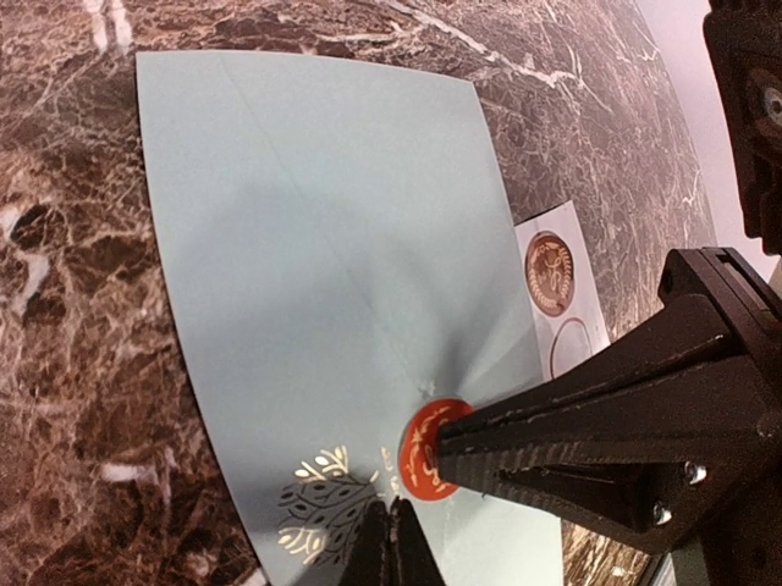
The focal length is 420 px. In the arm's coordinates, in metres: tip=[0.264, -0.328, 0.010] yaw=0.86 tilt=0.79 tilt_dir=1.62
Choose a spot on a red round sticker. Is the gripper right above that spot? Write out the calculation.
Red round sticker: at (422, 481)
Going straight down, the gripper lands at: (378, 510)
Offset right in the picture ≈ 0.014 m
Offset up in the picture ≈ 0.005 m
Picture right, in the arm's axes = (cos(yaw), sin(yaw)) = (cos(0.86), sin(0.86)) = (0.652, 0.758)
Picture up, in the arm's axes = (-sin(yaw), cos(yaw)) = (-0.758, 0.652)
Move = offset right · picture right + offset up · picture up = 0.014 · (0.652, 0.758) + 0.005 · (-0.758, 0.652) = (0.005, 0.014) m
New position = tip + move = (0.264, -0.328) + (0.005, 0.014) = (0.269, -0.314) m
Distance to move = √(0.005² + 0.014²) = 0.015 m
Lined up (within 0.02 m)? 0.015 < 0.02, so yes
